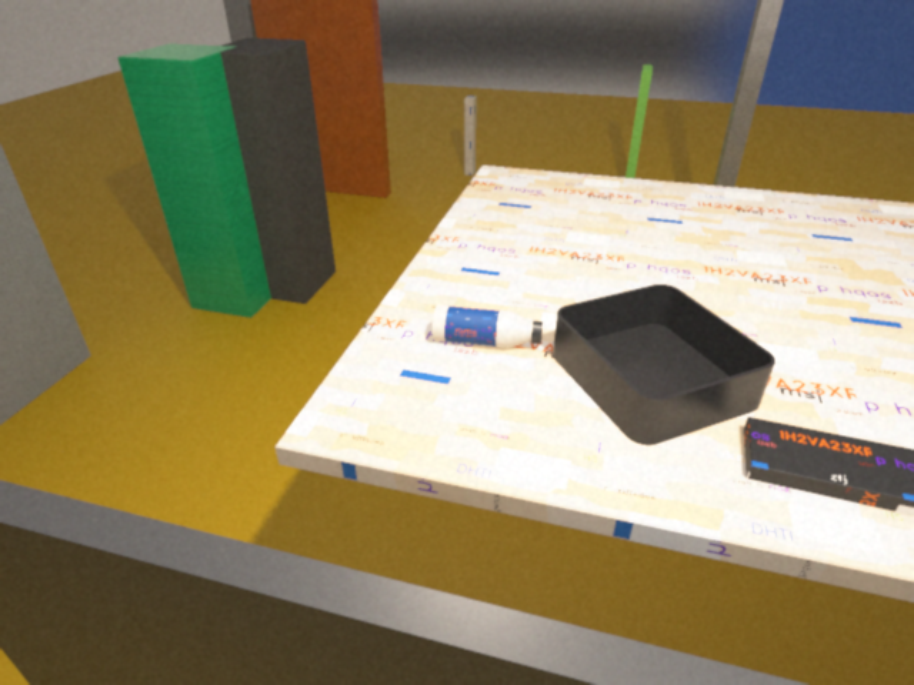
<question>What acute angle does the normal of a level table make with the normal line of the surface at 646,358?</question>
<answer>about 0°</answer>
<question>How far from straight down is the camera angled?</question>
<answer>about 55°</answer>
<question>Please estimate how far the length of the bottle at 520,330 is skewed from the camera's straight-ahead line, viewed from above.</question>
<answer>about 80°</answer>
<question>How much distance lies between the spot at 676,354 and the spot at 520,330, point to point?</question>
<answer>about 201 millimetres</answer>
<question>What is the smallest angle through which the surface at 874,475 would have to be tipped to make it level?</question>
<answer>about 0°</answer>
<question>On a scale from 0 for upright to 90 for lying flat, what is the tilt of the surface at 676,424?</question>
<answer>about 0°</answer>
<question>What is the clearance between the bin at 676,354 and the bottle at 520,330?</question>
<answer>about 15 millimetres</answer>
